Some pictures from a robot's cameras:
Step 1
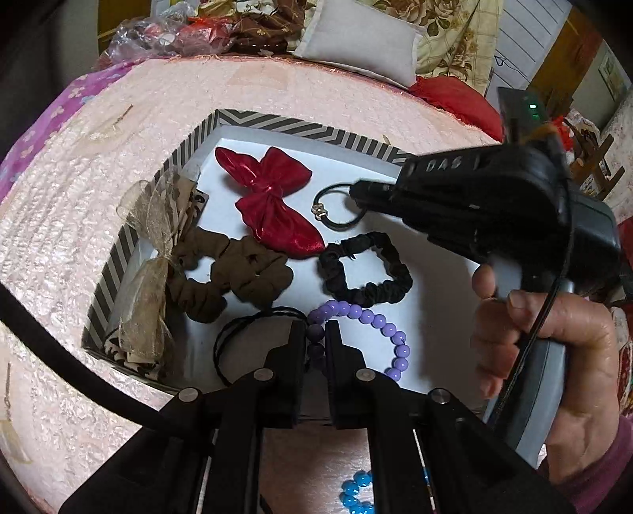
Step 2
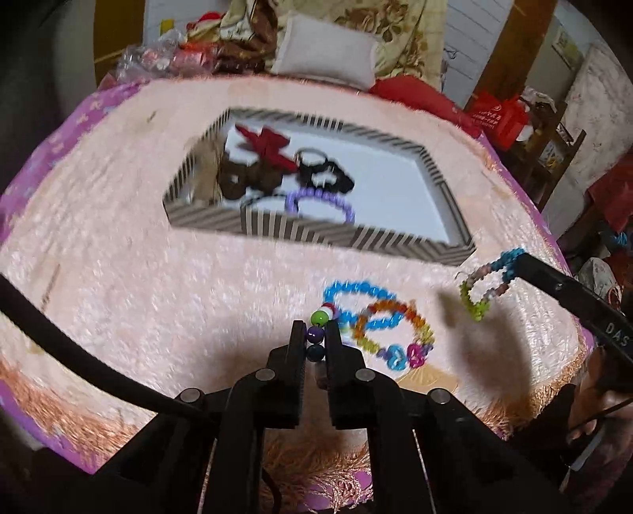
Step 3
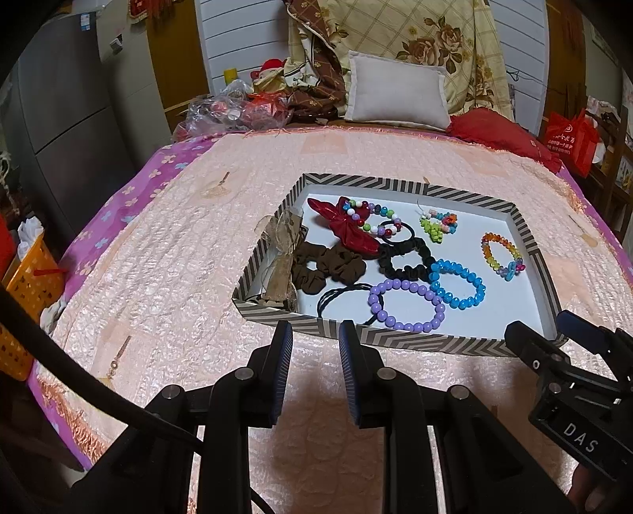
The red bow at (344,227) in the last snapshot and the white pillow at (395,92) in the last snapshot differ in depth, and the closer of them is the red bow.
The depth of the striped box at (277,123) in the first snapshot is 20 cm.
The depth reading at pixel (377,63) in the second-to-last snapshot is 77 cm.
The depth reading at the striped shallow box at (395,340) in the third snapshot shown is 18 cm.
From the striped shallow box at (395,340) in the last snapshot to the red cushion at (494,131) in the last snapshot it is 75 cm.
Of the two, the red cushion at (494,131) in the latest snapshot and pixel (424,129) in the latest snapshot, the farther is pixel (424,129) in the latest snapshot.
